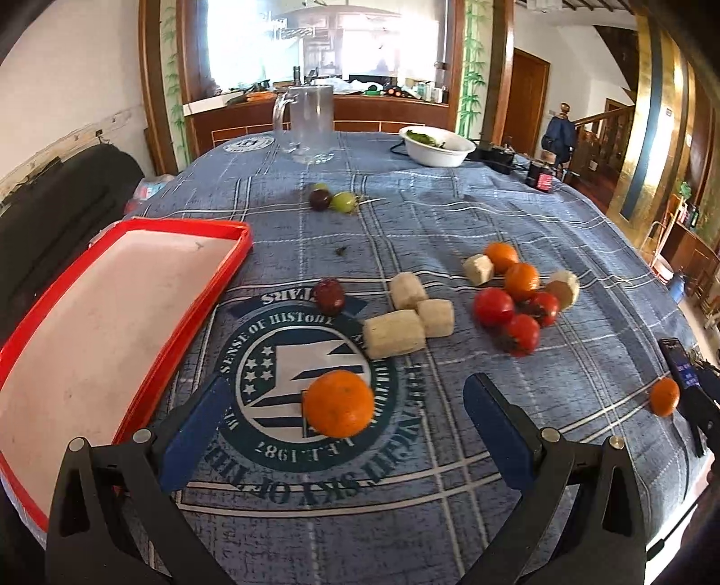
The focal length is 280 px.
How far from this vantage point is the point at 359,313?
0.683 feet

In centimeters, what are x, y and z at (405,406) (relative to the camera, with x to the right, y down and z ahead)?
(3.5, 6.6, 15.3)

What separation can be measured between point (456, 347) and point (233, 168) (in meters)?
0.480

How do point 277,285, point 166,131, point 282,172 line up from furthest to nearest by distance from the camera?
1. point 166,131
2. point 282,172
3. point 277,285

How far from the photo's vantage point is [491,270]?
22.3 centimetres

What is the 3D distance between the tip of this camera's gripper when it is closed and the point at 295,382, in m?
0.050

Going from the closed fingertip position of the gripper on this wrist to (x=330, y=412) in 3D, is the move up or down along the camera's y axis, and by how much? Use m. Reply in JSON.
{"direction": "down", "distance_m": 0.023}

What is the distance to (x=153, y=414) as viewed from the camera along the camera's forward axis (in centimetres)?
13.3

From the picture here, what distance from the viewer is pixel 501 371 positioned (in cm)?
16.5

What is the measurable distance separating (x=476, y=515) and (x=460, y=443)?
1.82 inches

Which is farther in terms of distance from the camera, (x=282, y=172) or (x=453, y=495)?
(x=282, y=172)

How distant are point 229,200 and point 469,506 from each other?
394 mm

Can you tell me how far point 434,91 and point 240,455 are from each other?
132.3 cm

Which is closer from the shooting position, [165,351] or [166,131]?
[165,351]

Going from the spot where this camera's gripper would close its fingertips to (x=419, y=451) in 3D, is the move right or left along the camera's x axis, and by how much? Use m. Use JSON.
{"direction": "right", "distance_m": 0.041}

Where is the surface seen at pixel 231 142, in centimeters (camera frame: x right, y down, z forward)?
(-30.4, -40.4, 60.8)

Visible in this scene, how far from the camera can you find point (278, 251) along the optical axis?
0.261 metres

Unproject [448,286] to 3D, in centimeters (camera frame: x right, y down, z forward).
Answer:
(8.8, -0.8, 22.7)

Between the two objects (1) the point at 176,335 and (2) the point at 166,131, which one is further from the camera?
(2) the point at 166,131

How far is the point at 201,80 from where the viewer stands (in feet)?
3.096

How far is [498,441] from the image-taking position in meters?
0.074

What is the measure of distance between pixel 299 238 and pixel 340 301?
113 millimetres

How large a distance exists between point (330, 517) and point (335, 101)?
4.094 ft

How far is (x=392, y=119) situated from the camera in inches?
40.03

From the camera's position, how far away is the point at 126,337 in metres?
0.169

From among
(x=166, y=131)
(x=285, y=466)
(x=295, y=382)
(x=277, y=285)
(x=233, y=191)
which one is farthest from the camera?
(x=166, y=131)

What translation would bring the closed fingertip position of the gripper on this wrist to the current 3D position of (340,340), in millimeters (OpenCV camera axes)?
(-3, -3, 59)
